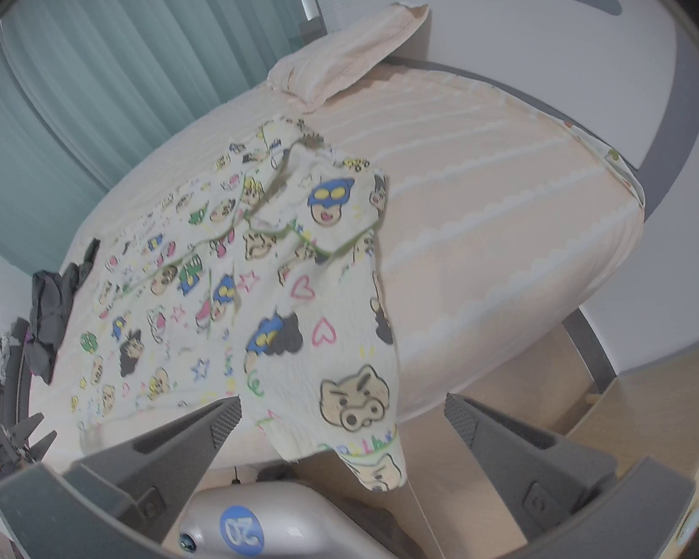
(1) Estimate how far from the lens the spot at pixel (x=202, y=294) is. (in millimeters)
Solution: 217 millimeters.
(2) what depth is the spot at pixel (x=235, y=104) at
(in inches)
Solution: 27.8 inches.
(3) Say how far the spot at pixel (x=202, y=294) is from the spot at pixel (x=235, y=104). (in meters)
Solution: 0.959 meters.
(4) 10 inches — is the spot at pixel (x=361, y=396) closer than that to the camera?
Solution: Yes.
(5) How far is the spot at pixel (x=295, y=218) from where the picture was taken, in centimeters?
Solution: 20.6 centimeters.
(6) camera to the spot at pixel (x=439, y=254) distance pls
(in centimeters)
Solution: 18.7 centimeters.
